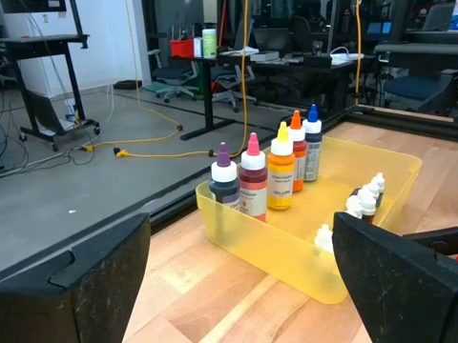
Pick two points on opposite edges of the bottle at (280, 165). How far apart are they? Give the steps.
Actual span ≈ 11.6 cm
Endpoints: (280, 209), (282, 122)
Apparent span = sqrt((282 - 280)^2 + (209 - 122)^2) = 87 px
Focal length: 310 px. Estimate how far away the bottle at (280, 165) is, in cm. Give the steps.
Depth = focal length * actual span / apparent span = 310 * 11.6 / 87 = 41.3 cm
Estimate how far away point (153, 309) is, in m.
0.293
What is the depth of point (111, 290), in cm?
7.7
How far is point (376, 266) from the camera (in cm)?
8.0
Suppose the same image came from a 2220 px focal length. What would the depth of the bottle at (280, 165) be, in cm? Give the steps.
Depth = focal length * actual span / apparent span = 2220 * 11.6 / 87 = 296.0 cm
